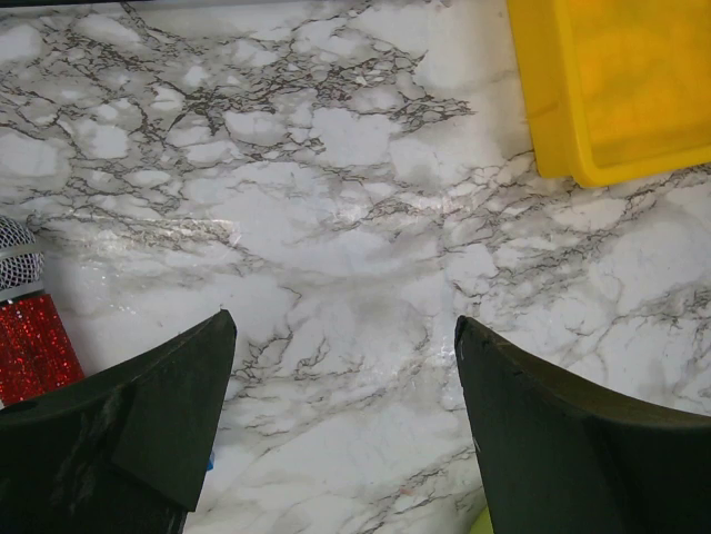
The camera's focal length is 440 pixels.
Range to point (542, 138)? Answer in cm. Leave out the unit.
33.4

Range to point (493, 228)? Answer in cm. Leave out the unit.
34.3

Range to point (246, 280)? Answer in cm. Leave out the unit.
29.4

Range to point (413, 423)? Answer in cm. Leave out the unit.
33.0

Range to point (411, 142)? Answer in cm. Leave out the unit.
32.2

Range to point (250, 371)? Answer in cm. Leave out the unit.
29.7

